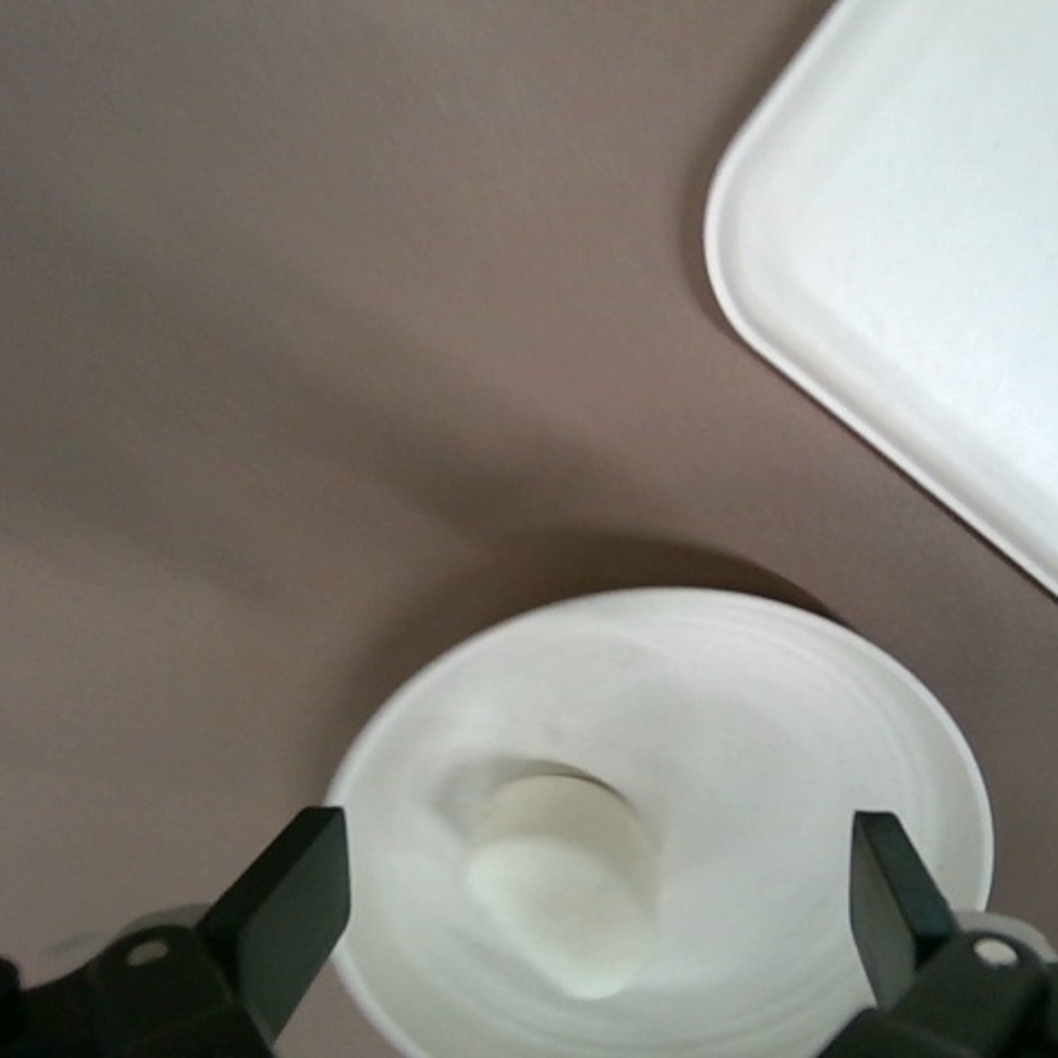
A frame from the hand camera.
How much jaw opening does the bun require (cm)?
Answer: 6.8 cm.
Can you tell how far the bun is from the camera (cm)?
Answer: 25.7 cm.
Between the bun at pixel x=567, y=884 and the plate at pixel x=821, y=728, how far is it (cm)?
Answer: 9.0 cm.
What's the distance to the plate from the camera position (cm)?
Answer: 25.3 cm.
